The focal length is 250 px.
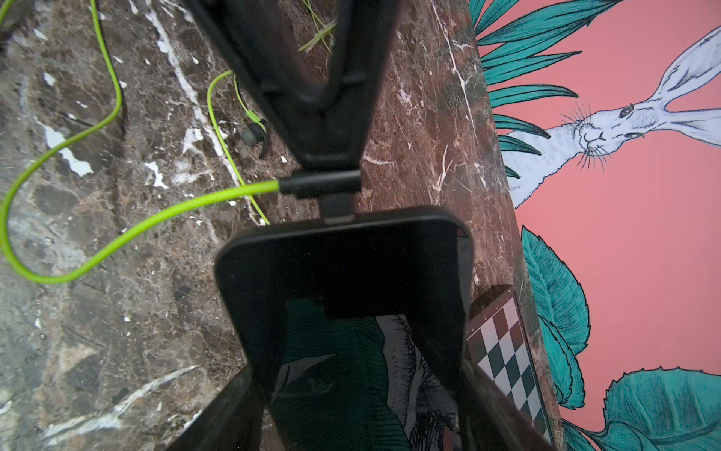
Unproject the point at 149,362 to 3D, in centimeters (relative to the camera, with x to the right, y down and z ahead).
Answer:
(-13.3, 7.8, 16.1)

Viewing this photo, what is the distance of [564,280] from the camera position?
1.540 feet

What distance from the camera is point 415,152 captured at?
1.106 ft

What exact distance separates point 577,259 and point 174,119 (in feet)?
1.973

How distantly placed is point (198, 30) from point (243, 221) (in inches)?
5.85

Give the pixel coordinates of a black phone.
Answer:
(339,265)

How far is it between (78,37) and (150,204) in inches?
4.22

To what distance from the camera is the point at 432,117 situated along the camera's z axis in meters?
0.370

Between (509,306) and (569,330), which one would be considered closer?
(509,306)

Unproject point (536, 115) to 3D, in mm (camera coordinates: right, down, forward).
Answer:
(328, -197, 461)

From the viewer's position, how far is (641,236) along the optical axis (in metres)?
0.385

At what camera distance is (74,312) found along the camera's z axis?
146mm

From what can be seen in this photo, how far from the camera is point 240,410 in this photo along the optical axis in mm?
76

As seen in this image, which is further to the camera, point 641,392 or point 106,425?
point 641,392

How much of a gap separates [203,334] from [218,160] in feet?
0.401

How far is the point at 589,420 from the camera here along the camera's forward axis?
47.2 centimetres

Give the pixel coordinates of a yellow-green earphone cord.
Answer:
(122, 242)

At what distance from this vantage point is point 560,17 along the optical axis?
41.4cm

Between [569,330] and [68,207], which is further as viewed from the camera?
[569,330]
